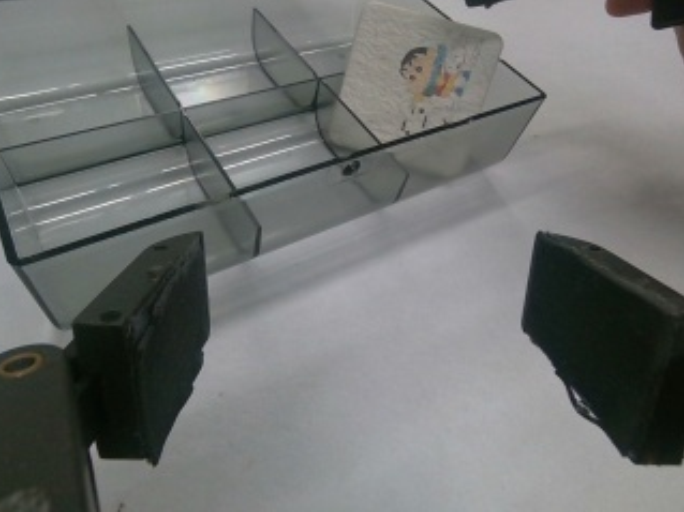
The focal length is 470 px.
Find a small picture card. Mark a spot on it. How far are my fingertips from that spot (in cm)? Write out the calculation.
Where the fingertips would meet: pixel (361, 263), depth ≈ 11.2 cm
Small picture card: pixel (425, 58), depth ≈ 18.6 cm
Ahead = object depth - fingertip depth = 18.6 - 11.2 = 7.4 cm
Right of the fingertips ≈ 3.2 cm
Down from the fingertips ≈ -8.1 cm
Total distance = sqrt(ahead^2 + right^2 + down^2) = sqrt(7.4^2 + 3.2^2 + (-8.1)^2) = 11.4 cm
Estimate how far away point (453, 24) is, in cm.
18.1
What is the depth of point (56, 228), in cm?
15.7
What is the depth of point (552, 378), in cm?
15.6
